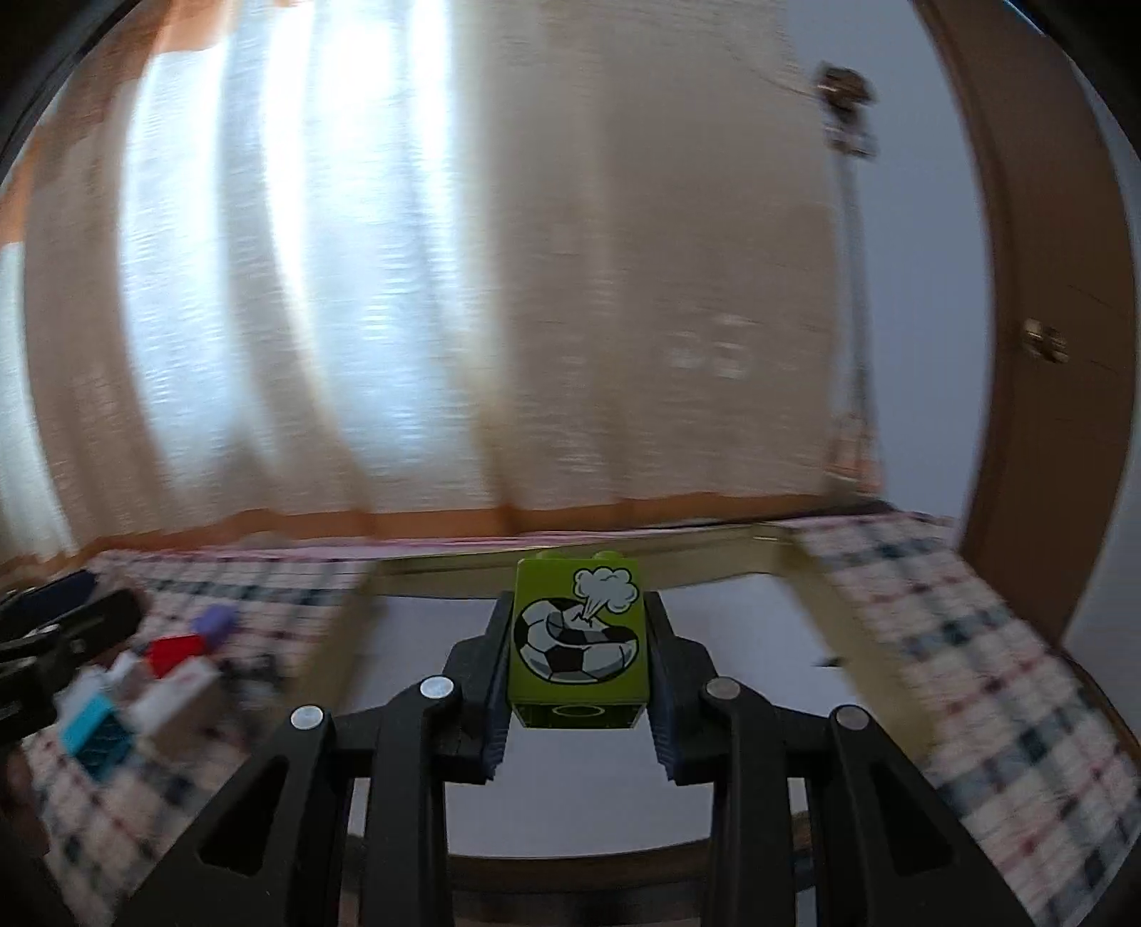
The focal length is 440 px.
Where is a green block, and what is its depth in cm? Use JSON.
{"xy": [580, 664], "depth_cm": 9.0}
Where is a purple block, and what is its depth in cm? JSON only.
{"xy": [215, 622], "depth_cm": 25.8}
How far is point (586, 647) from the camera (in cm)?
9.2
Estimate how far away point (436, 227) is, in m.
0.28
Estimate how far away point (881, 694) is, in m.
0.16
